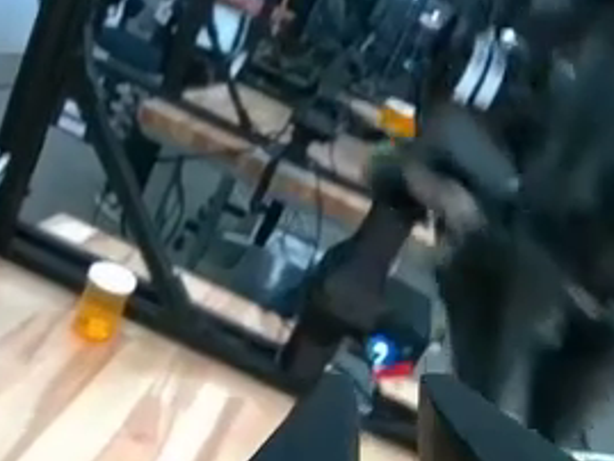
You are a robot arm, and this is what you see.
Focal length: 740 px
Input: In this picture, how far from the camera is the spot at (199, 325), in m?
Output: 0.829 m, roughly.
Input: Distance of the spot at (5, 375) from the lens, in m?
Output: Looks like 0.670 m.
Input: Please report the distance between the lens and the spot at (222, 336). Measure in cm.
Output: About 83.2 cm.
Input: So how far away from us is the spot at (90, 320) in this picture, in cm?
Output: Depth: 74.9 cm.
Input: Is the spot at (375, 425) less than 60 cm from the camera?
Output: No.
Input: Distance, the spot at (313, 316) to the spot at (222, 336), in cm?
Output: Somewhere around 13.8 cm.
